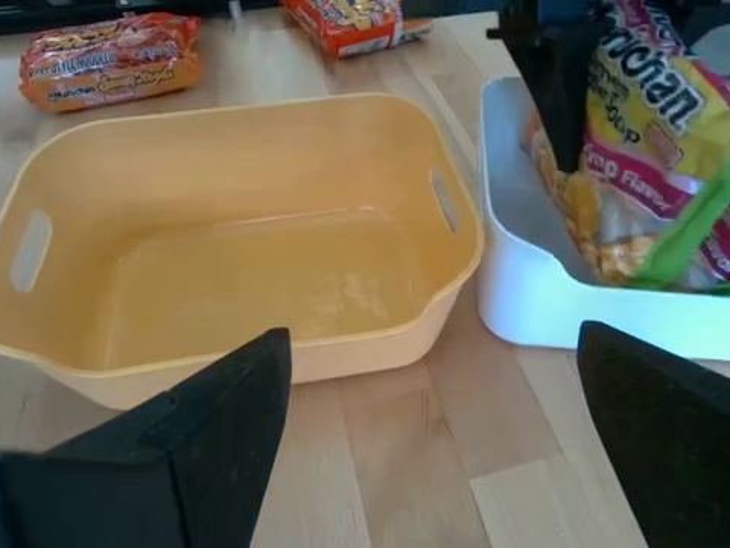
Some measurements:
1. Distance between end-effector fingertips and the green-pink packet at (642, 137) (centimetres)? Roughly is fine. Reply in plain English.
The straight-line distance between the gripper tips and the green-pink packet at (642, 137) is 15 cm.
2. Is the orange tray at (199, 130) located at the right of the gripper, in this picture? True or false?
false
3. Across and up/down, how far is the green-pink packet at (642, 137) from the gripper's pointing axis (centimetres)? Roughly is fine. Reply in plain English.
To line the gripper up with the green-pink packet at (642, 137) in its own frame, it should move 10 cm right and 4 cm up.
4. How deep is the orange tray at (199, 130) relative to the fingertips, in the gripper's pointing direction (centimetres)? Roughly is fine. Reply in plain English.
Measured along the approach axis, the fingertips are short of the orange tray at (199, 130) by 19 cm.
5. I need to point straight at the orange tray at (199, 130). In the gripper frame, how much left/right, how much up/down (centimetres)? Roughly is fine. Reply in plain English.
To line the gripper up with the orange tray at (199, 130) in its own frame, it should move 11 cm left and 3 cm up.
